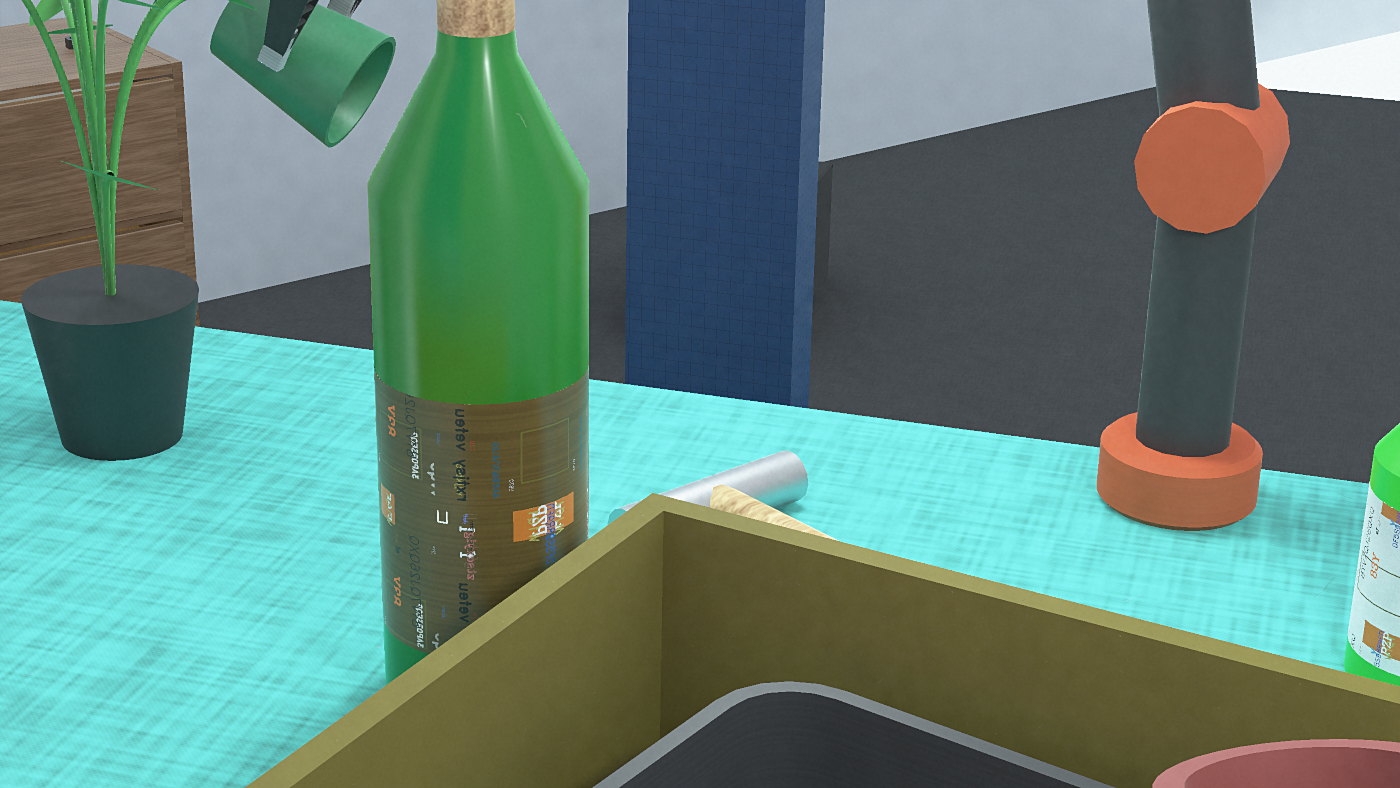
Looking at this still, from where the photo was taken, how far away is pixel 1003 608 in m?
0.86

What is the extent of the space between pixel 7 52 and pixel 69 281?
4.073 ft

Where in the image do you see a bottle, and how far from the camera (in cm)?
[476,337], 91.4 cm

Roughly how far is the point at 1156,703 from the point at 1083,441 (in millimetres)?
2651

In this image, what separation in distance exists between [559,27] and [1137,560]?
3167 mm

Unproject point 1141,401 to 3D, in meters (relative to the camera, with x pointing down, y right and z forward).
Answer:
(0.004, 0.225, 1.197)

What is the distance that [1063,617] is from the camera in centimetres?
84.7

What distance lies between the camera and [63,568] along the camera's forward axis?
112.5 cm

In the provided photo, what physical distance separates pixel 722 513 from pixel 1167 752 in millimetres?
194

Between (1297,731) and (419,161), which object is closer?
(1297,731)

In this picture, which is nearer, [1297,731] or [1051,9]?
[1297,731]

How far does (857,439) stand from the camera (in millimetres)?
1285

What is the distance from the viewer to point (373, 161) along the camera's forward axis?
404.3 centimetres

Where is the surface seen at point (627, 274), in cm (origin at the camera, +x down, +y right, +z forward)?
(-14.5, -8.8, 284.1)

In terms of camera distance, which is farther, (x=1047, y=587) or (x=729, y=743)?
(x=1047, y=587)

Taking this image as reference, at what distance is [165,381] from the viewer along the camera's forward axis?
123.1 centimetres

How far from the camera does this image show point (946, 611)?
87.1 centimetres

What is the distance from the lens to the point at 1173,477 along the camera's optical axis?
1174mm
